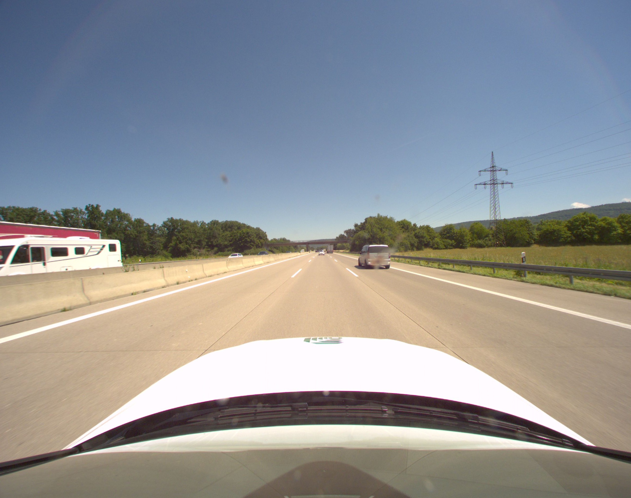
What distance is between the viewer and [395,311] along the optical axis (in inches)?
224

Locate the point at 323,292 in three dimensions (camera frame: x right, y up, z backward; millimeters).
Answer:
(121, -1572, -8450)

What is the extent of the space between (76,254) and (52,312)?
12.7 m

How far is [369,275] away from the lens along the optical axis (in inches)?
550

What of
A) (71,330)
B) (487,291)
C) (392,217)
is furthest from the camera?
(392,217)

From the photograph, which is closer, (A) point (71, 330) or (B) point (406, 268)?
(A) point (71, 330)

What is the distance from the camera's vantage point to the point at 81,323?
518 centimetres

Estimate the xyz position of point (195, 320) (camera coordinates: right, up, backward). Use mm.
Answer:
(-2735, -1583, -5169)

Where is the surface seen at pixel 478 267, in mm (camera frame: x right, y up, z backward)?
(11226, -1397, -16713)

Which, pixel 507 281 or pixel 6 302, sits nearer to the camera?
pixel 6 302

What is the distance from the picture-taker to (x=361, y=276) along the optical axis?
42.9 feet

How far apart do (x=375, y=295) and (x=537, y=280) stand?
7.66 meters

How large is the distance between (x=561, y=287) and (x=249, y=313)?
435 inches

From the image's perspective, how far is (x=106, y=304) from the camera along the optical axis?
7.03m

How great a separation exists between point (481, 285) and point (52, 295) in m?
13.8

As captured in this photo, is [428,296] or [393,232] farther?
[393,232]

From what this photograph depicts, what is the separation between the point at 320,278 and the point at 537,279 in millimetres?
9555

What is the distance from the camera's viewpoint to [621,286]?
341 inches

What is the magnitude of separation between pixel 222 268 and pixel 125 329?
12.4 metres

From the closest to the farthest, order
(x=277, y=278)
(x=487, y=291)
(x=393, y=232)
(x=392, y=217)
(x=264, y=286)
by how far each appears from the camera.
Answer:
(x=487, y=291)
(x=264, y=286)
(x=277, y=278)
(x=393, y=232)
(x=392, y=217)

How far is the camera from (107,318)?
549 centimetres

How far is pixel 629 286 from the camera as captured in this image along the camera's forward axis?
860 centimetres

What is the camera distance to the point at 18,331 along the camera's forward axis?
15.5ft
